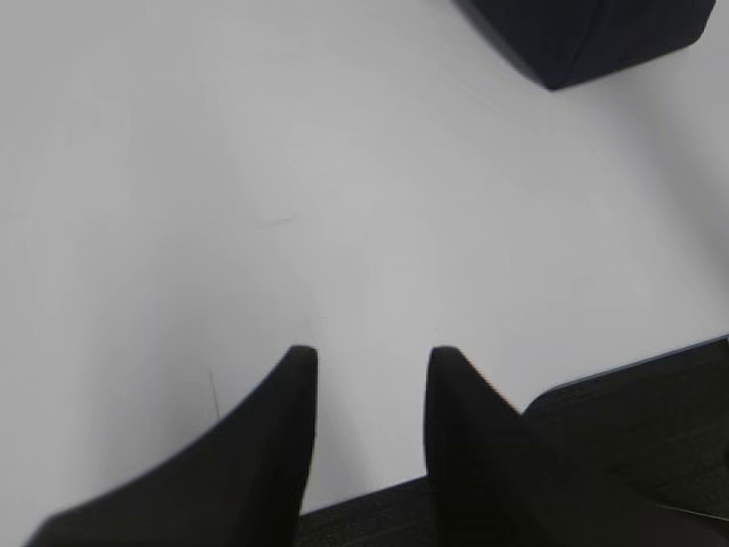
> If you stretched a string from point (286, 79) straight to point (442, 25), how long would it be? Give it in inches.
roughly 6 in
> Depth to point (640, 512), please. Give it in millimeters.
Maybe 62 mm.
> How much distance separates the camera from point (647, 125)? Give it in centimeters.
About 42 cm.
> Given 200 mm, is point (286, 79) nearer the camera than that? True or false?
false
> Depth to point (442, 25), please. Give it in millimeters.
I'd estimate 473 mm.
